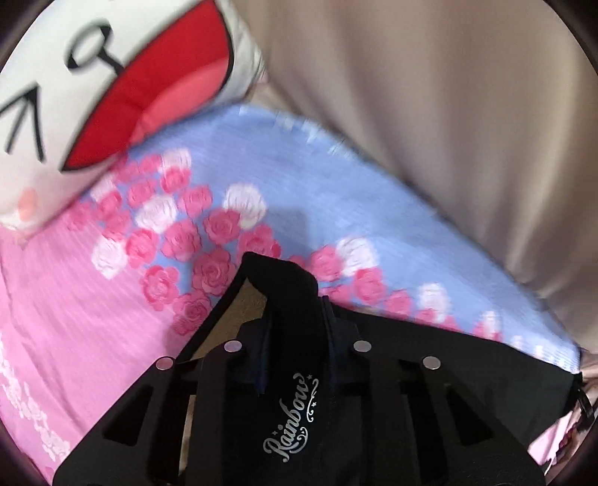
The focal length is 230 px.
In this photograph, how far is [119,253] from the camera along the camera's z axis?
0.508 ft

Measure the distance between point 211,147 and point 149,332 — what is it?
0.647 ft

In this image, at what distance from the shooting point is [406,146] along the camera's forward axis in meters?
0.182

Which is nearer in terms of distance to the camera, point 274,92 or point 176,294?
point 176,294

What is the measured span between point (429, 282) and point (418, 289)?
20 mm

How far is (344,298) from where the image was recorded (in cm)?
19.2

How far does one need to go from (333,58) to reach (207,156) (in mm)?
160

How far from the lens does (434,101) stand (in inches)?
4.97

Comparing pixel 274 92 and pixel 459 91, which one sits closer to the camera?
pixel 459 91

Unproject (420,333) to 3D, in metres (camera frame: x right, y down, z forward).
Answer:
(0.112, 0.082, 0.177)

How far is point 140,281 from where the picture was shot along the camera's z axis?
0.152 metres

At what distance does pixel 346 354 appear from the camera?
78 mm

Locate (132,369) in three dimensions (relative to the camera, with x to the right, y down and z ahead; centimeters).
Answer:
(-12.3, 9.3, 11.9)

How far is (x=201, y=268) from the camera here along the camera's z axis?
0.561 ft

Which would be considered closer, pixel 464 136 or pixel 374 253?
pixel 464 136

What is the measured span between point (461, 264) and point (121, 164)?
42.6 centimetres

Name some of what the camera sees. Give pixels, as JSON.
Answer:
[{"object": "white cartoon-face pillow", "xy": [93, 93]}, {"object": "black pants", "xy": [429, 359]}]

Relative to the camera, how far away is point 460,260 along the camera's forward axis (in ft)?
0.814
